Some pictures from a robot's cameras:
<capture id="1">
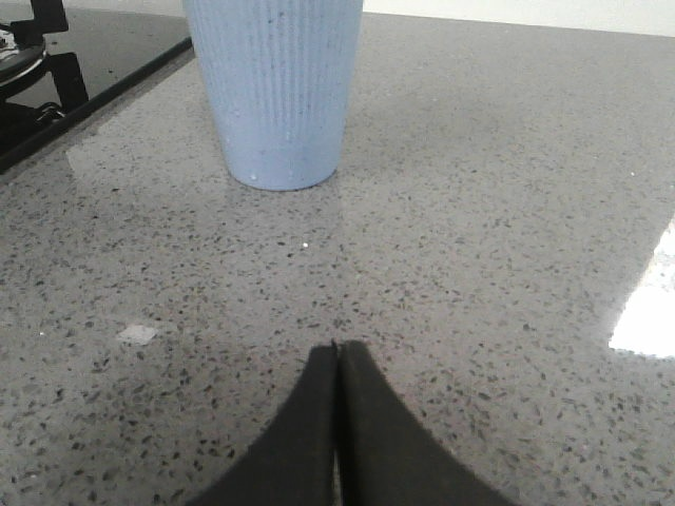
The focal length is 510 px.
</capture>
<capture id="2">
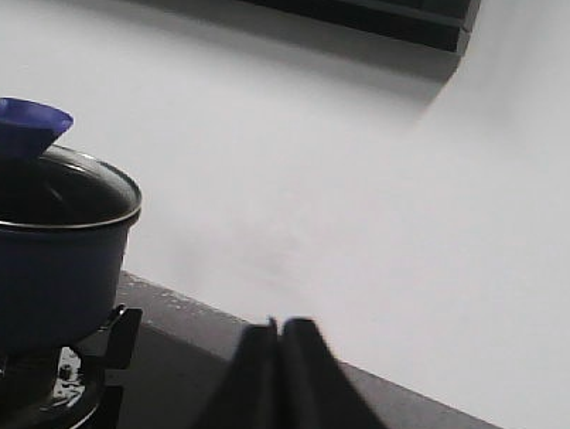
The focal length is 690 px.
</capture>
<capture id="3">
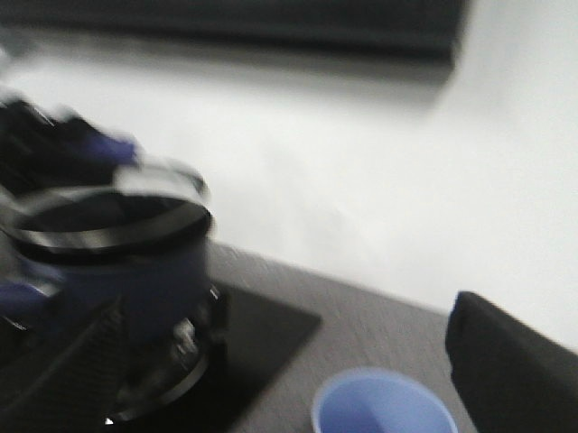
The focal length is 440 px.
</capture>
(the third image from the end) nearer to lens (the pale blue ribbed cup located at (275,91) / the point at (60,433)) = The point at (60,433)
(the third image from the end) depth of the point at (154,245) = 207 millimeters
